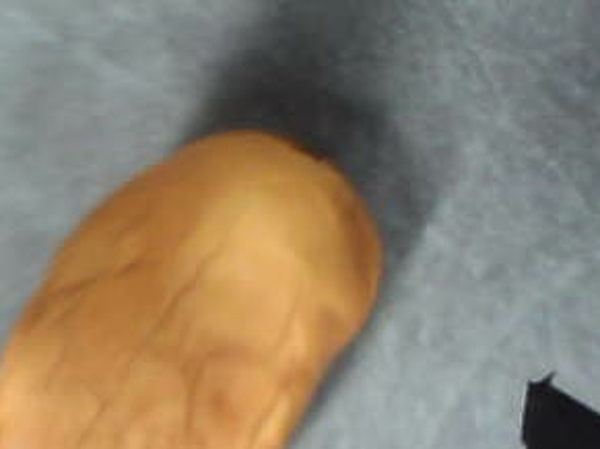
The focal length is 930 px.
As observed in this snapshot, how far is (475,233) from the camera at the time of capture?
0.176 meters

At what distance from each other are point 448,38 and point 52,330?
87mm

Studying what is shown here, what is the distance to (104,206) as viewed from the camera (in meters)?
0.149

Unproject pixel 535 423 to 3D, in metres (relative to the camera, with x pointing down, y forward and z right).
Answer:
(0.025, 0.122, 0.029)

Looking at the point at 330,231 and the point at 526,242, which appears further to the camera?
the point at 526,242

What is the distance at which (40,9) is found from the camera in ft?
0.566

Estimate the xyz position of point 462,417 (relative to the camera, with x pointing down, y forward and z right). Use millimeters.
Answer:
(37, 183, 31)

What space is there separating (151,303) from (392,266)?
0.057m

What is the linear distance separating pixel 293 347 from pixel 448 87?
0.062m

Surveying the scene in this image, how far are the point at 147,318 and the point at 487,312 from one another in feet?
0.233

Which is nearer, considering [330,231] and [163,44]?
[330,231]

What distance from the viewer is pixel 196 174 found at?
143 mm

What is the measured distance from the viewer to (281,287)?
136 mm

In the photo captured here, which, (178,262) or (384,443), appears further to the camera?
(384,443)

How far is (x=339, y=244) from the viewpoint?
0.142 metres

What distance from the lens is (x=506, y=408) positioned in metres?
0.182

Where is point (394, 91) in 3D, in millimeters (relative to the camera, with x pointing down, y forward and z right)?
(-24, 172, 17)

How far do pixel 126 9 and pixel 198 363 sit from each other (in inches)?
2.86

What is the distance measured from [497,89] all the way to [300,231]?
0.178 feet

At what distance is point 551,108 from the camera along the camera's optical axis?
17.1cm

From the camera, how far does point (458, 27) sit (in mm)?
169
